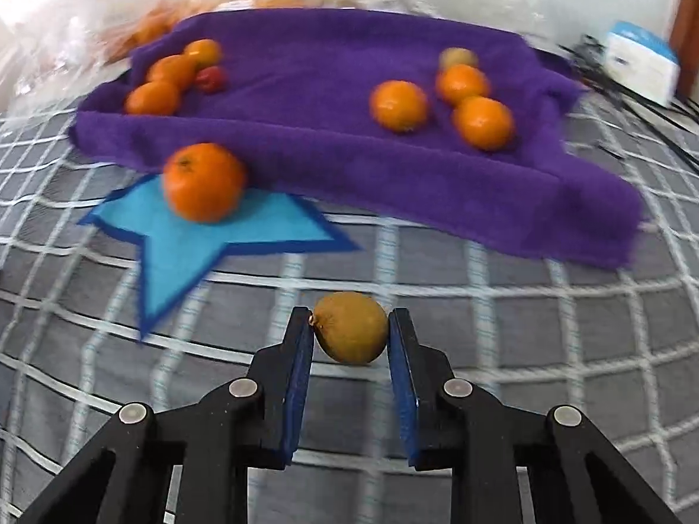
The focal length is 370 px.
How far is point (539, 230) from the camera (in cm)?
15.5
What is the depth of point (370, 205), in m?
0.181
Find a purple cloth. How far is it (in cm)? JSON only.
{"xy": [305, 73], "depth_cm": 27.3}
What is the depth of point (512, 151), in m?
0.201
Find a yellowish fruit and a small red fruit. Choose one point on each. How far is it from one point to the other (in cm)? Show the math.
Yellowish fruit: pixel (350, 326), depth ≈ 10.6 cm
Small red fruit: pixel (209, 80), depth ≈ 25.1 cm
Gap across the image ≈ 17.8 cm
Depth gap = 25.1 - 10.6 = 14.5 cm
Straight-line distance = √(gap across the image² + depth gap²) = √(17.8² + 14.5²) = 23.0 cm
